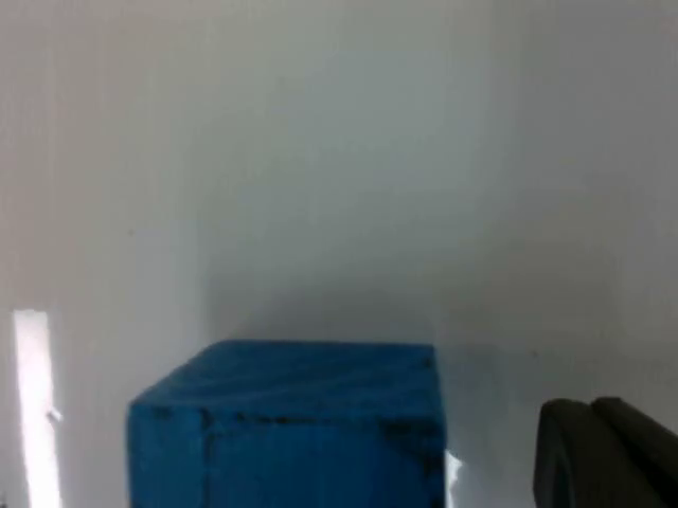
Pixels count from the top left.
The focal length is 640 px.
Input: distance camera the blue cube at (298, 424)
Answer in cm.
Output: approx. 10.4cm
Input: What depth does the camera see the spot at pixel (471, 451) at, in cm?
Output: approx. 15.2cm
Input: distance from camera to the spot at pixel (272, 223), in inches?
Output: approx. 6.1in
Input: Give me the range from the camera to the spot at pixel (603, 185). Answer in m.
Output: approx. 0.142m
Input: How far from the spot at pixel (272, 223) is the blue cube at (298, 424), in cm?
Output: approx. 6.3cm
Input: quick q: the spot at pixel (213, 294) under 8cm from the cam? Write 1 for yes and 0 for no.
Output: 0
